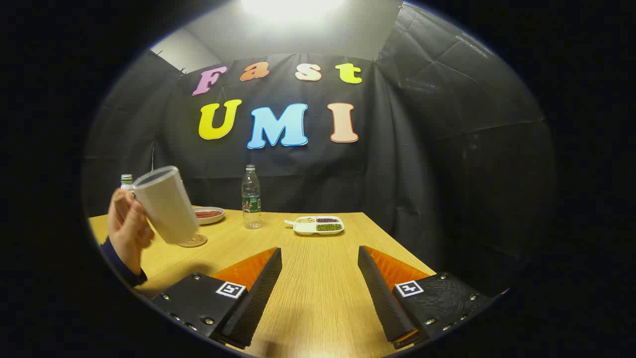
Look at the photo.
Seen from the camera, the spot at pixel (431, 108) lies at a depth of 53cm.
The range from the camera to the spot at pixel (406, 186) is 73cm.
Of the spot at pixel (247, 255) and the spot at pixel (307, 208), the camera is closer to the spot at pixel (247, 255).
